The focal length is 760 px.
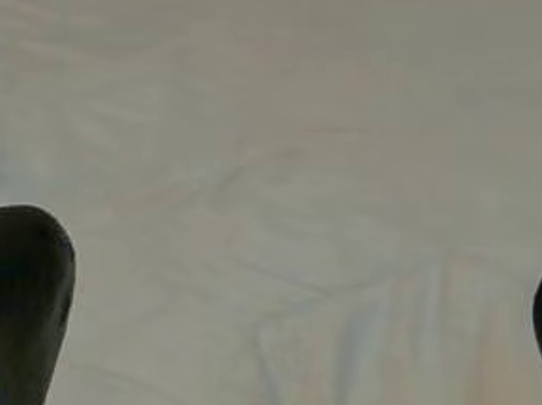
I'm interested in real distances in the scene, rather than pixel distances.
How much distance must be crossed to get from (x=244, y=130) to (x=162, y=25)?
0.556ft

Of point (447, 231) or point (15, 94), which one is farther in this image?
point (15, 94)

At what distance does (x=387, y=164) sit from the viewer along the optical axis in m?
0.376

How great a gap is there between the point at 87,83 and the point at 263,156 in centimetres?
15.1

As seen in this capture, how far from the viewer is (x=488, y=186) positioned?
354 mm

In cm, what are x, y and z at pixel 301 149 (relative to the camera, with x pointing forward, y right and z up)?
(39.4, 1.5, 2.7)

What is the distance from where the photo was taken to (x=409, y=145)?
389mm

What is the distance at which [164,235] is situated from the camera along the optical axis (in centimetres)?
34.2

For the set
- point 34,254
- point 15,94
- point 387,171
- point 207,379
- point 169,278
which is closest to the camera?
point 34,254

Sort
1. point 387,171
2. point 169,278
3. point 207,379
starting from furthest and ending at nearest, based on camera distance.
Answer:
1. point 387,171
2. point 169,278
3. point 207,379

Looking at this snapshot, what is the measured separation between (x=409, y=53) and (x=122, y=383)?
294 mm

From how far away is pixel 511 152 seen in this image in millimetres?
375

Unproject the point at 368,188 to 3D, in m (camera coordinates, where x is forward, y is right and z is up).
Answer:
(0.360, 0.046, 0.006)

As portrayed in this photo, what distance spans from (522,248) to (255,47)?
0.250 m

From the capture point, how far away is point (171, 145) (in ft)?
1.340

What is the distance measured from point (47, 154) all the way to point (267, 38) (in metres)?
0.179

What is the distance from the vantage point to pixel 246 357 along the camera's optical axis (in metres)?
0.276

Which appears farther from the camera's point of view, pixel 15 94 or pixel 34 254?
pixel 15 94

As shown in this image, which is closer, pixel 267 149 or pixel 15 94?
pixel 267 149

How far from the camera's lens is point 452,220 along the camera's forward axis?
33.4 centimetres

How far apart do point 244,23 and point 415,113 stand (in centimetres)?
17.4

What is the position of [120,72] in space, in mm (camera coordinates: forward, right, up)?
(490, -97, 84)

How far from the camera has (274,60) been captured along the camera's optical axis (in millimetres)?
485
